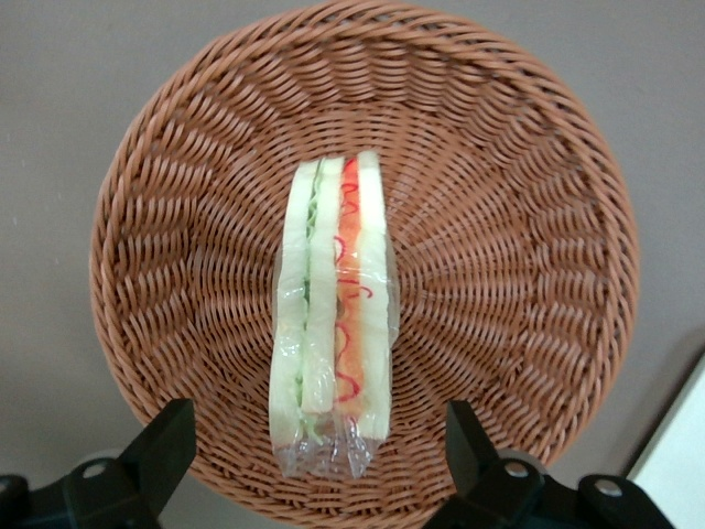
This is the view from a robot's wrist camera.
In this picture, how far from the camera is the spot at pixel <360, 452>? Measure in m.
0.171 meters.
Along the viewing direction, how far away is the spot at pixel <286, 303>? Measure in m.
0.182 meters.
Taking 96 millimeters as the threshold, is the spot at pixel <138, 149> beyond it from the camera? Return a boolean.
True
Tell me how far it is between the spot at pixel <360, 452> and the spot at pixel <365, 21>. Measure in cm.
19.4 centimeters.
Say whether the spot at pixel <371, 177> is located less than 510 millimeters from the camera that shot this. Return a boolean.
True
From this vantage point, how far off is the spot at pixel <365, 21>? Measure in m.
0.202 meters.
